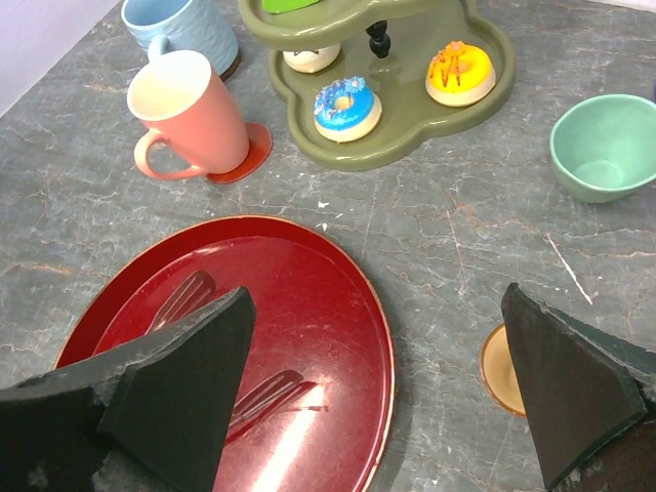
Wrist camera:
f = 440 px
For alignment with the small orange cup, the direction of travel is right.
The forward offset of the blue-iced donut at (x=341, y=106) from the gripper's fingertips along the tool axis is 31.2cm.
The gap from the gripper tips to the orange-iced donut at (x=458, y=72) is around 34.9cm.
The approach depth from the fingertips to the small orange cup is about 3.9cm.
